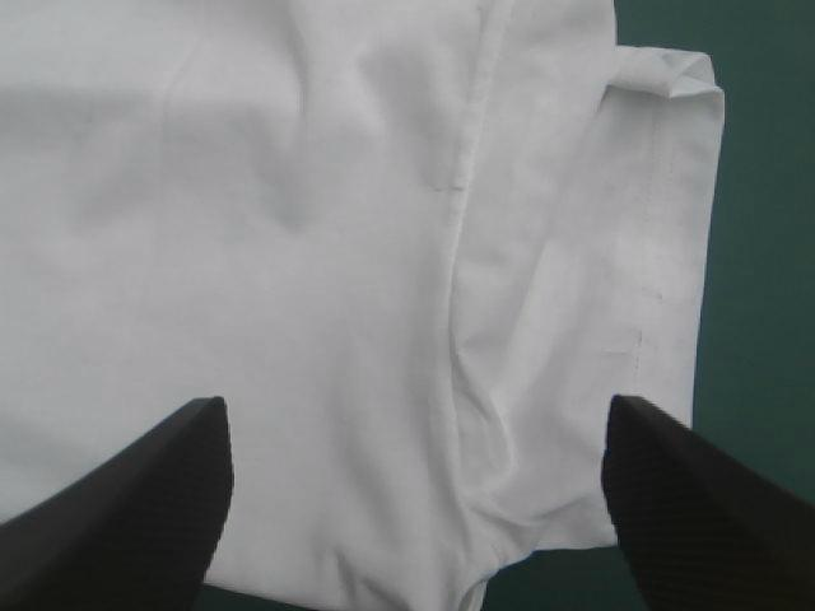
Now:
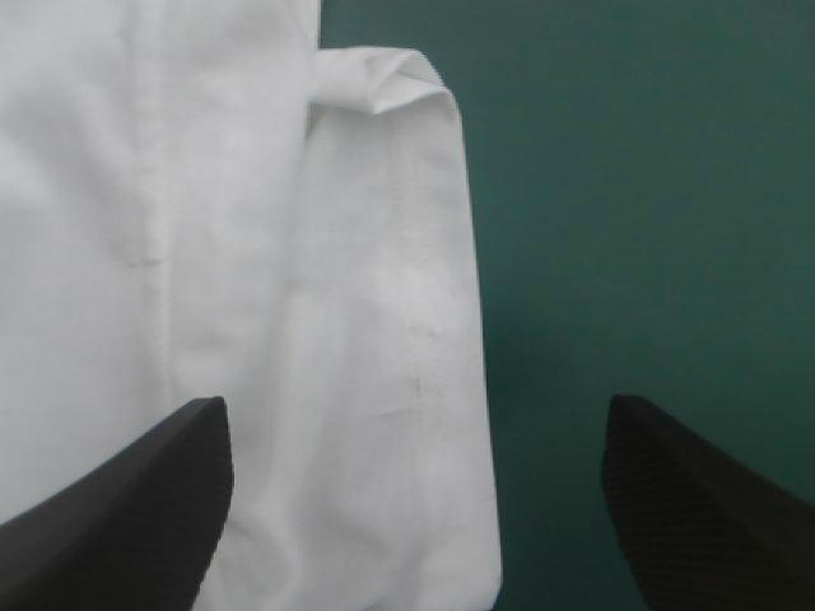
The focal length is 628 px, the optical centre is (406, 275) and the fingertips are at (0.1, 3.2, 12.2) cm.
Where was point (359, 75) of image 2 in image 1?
[661, 66]
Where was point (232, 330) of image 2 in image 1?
[509, 250]
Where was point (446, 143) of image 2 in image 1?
[706, 137]
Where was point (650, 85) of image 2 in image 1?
out of view
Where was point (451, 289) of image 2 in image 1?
[681, 263]
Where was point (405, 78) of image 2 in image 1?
[692, 74]
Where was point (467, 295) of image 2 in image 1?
[695, 271]
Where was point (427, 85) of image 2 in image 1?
[705, 85]
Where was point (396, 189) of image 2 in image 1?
[651, 170]
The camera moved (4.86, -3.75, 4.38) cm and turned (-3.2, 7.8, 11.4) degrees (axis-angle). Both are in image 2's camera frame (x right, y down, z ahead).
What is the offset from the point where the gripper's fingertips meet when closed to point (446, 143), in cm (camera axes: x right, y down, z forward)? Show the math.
Same point in image 1: (706, 137)
Lens distortion: small
Corrected for the turn = (706, 137) rotated by (3.2, -7.8, -11.4) degrees = (576, 61)
Disparity in x = 576 - 446 = 130 px
Pixels from centre = 576 - 406 = 170 px
Depth = (focal length * move right - pixels from centre * move ahead) / disparity = (628 * 4.86 - 170 * 4.38) / 130 = (3052.08 - 744.6) / 130 = 2307.48 / 130 = 17.7 cm
Right of the camera = (x - centre x) * depth / focal length = (446 - 406) * 17.7 / 628 = 1.1 cm
Down from the camera = (y - centre y) * depth / focal length = (143 - 275) * 17.7 / 628 = -3.7 cm
Offset = (right, down, depth) - fingertips = (1.1, -3.7, 17.7) - (0.1, 3.2, 12.2) = (1.0, -6.9, 5.5) cm
Between the fingers? no
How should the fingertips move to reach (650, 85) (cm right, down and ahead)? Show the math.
Same point in image 1: out of view, so can't triangulate
Estimated depth ~ 19.0 cm
Right of the camera = (x - centre x) * depth / focal length = (650 - 406) * 19.0 / 628 = 7.4 cm
Down from the camera = (y - centre y) * depth / focal length = (85 - 275) * 19.0 / 628 = -5.7 cm
Offset = (right, down, depth) - fingertips = (7.4, -5.7, 19.0) - (0.1, 3.2, 12.2) = (7.3, -8.9, 6.8) cm
Between the fingers? no
